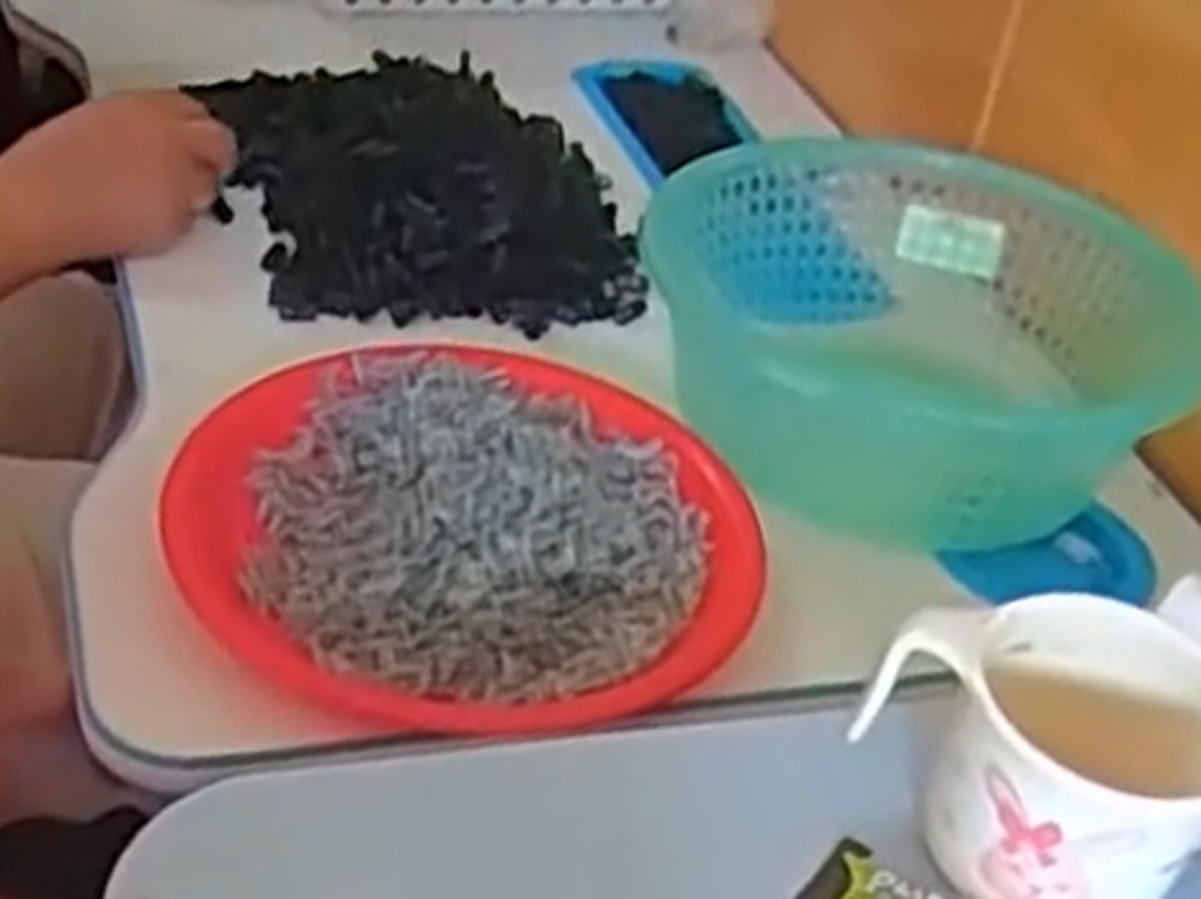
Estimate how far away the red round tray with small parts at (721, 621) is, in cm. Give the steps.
Edge pixels: (156, 515), (768, 564)
Actual span ≈ 24.2 cm
Span in the image = √((768 − 156)² + (564 − 515)²) = 614 px
Focal length ≈ 1770 px
Depth = focal length × actual span / span in the image = 1770 × 24.2 / 614 = 69.8 cm
